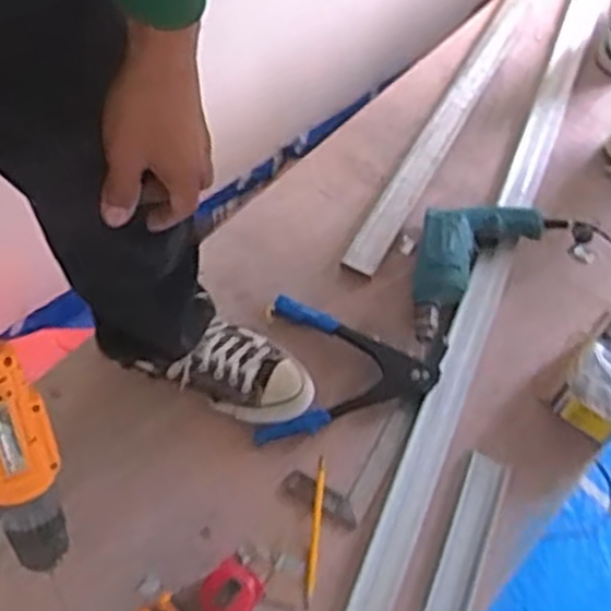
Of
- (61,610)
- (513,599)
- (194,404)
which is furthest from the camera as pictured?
(513,599)

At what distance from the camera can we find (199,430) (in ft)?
3.498

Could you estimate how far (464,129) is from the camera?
4.232 ft

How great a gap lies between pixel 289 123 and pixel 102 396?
3.735 ft

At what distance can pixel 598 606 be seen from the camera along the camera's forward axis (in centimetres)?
158.6

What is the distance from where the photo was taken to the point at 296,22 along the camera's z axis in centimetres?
202.4

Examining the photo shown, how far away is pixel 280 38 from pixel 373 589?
148.7 centimetres

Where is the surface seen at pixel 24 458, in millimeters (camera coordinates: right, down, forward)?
(-201, 110, 596)

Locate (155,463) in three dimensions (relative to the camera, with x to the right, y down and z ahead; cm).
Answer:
(-18.9, 19.9, 104.5)

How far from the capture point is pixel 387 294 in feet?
3.687

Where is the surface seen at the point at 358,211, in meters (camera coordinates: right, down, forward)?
(0.079, -0.141, 1.216)

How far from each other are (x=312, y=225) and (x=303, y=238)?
0.026 metres

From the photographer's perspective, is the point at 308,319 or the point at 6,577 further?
the point at 308,319

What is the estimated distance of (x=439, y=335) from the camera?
3.519ft

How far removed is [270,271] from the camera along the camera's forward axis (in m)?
1.192

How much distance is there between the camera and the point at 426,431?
1036 mm

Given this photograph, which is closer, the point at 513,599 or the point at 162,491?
the point at 162,491

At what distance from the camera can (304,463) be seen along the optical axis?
1037 mm

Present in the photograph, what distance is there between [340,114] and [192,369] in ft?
3.706

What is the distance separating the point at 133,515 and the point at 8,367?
482 mm

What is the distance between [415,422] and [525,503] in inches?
6.58

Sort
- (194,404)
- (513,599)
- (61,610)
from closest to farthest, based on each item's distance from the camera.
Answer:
(61,610) → (194,404) → (513,599)

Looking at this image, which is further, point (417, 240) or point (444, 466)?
point (417, 240)
